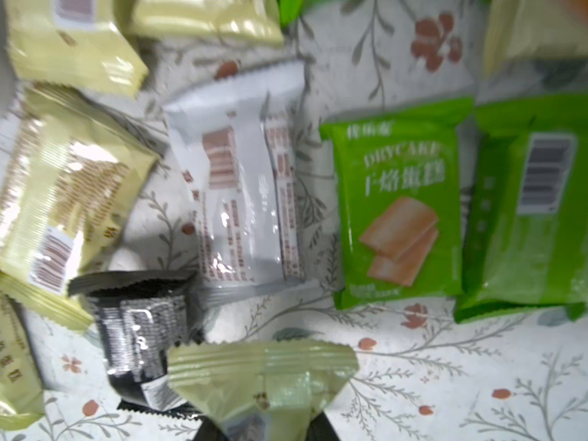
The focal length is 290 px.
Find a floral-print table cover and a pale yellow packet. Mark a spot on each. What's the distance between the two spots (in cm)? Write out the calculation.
Floral-print table cover: pixel (527, 414), depth ~ 14.7 cm
Pale yellow packet: pixel (78, 166), depth ~ 11.3 cm
Difference across the image ~ 23.2 cm
Depth difference = 14.7 - 11.3 = 3.4 cm
Distance = sqrt(difference across the image**2 + depth difference**2) = sqrt(23.2**2 + 3.4**2) = 23.4 cm
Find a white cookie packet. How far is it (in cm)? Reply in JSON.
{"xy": [231, 117], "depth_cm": 10.7}
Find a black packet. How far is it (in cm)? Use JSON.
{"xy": [142, 308], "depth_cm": 10.6}
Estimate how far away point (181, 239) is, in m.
0.13
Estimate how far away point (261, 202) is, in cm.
11.1
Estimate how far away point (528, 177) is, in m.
0.10
